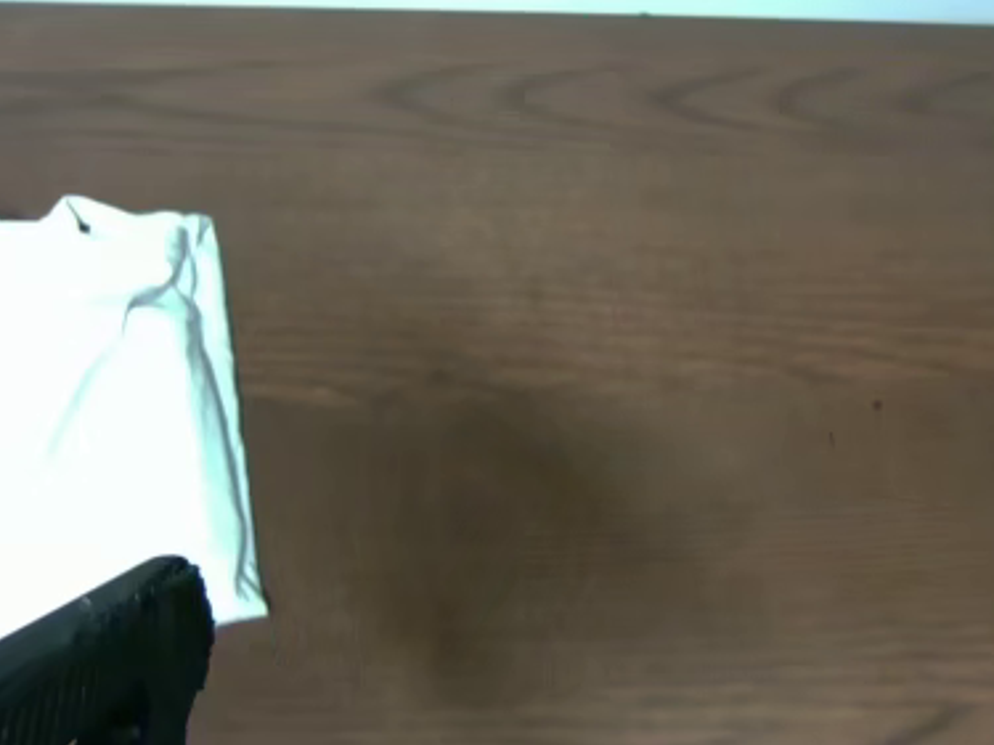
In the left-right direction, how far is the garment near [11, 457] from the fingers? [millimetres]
left: 272

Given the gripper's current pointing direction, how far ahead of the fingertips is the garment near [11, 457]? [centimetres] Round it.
24

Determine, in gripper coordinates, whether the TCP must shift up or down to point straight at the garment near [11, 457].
down

